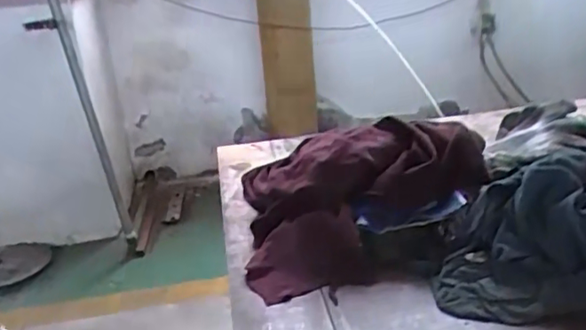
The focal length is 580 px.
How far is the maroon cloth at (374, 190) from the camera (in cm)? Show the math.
Edges: (250, 230), (487, 173)
Real size ≈ 32.1 cm
Size in pixels = √((487 − 250)² + (230 − 173)²) = 244 px
Depth = focal length × real size ÷ size in pixels = 580 × 32.1 ÷ 244 = 76.3 cm
